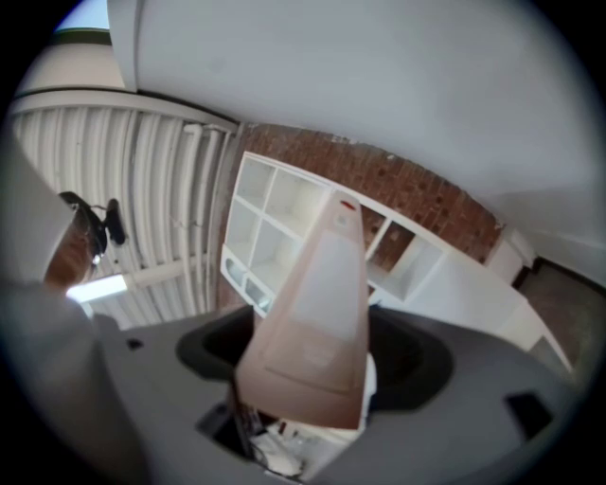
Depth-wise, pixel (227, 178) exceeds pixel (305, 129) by 518 millimetres.
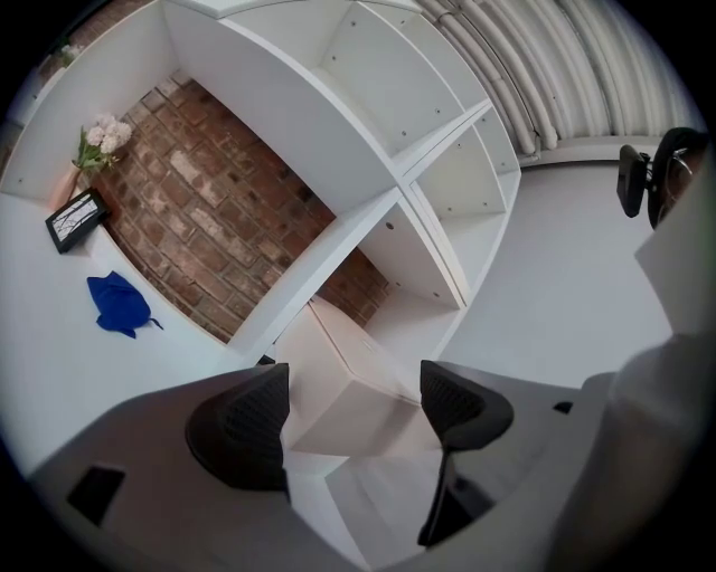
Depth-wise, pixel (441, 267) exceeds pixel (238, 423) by 219 millimetres.
